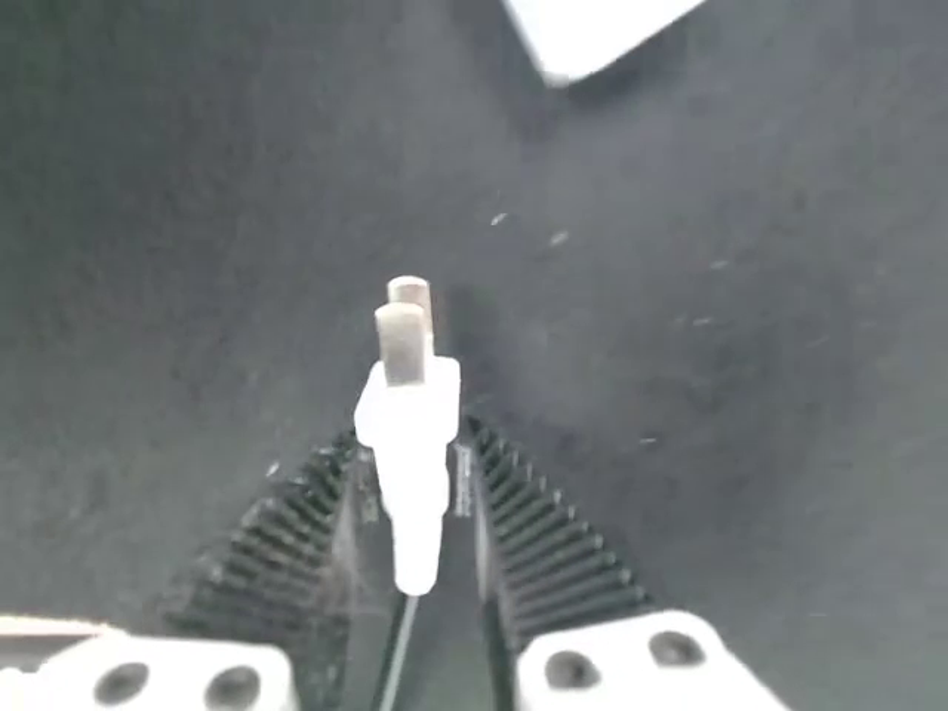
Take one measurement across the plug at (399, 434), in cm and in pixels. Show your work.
Physical size ≈ 1.7 cm
Endpoints: (355, 429), (451, 442)
Size in pixels = sqrt((451 - 355)^2 + (442 - 429)^2) = 97 px
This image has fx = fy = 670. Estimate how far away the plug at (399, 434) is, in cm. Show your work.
Distance from the camera = focal length * physical size / size in pixels = 670 * 1.7 / 97 = 11.7 cm
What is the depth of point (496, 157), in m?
0.12
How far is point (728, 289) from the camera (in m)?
0.13
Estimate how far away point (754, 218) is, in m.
0.13
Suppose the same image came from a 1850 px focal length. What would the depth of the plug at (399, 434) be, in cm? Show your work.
Distance from the camera = focal length * physical size / size in pixels = 1850 * 1.7 / 97 = 32.4 cm
